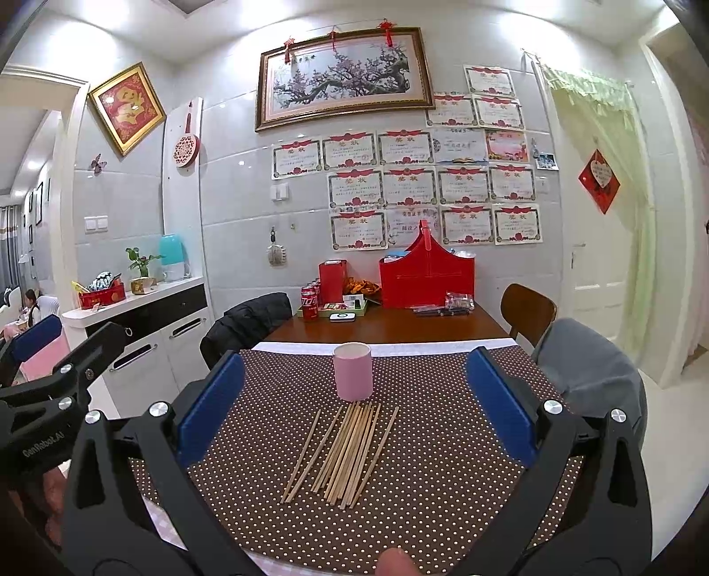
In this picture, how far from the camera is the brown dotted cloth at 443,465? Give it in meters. 0.331m
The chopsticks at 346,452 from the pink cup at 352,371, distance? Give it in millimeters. 175mm
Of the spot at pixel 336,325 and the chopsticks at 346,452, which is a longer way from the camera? The spot at pixel 336,325
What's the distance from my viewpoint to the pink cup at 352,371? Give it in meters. 0.529m
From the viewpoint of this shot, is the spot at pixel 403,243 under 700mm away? No
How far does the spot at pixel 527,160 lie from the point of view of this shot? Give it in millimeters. 1137mm
